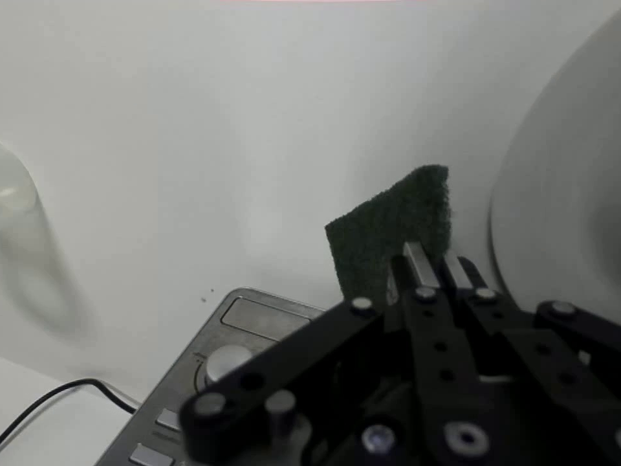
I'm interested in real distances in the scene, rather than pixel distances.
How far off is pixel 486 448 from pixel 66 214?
1.321 feet

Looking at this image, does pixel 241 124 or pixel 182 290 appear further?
pixel 182 290

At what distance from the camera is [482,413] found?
0.07 metres

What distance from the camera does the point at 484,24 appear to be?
0.644ft

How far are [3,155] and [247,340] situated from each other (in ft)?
0.85

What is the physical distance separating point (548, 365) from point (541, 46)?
16.0cm

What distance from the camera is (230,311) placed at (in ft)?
1.01

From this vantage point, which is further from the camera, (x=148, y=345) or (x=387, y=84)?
(x=148, y=345)

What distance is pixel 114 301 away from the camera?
0.44 m

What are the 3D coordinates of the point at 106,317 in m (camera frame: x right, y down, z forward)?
(-0.207, 0.086, 0.460)

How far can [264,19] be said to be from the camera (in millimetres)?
232

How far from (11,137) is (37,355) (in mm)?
339

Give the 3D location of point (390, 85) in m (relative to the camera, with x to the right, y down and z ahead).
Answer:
(0.041, -0.076, 0.226)

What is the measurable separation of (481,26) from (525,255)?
11.8cm

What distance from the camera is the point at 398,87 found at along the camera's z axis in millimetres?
225

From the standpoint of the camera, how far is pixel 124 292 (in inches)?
16.60

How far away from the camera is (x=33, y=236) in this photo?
426 mm

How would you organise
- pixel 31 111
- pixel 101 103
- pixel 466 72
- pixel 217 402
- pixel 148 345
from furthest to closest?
pixel 148 345
pixel 31 111
pixel 101 103
pixel 466 72
pixel 217 402

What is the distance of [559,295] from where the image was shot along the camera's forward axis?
0.804ft

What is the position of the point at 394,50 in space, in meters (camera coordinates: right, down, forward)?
(0.041, -0.090, 0.216)

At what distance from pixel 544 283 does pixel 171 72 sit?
25.0cm

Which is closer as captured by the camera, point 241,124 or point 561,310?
point 561,310

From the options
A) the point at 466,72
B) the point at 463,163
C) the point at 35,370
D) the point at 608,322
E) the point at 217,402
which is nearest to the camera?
the point at 217,402
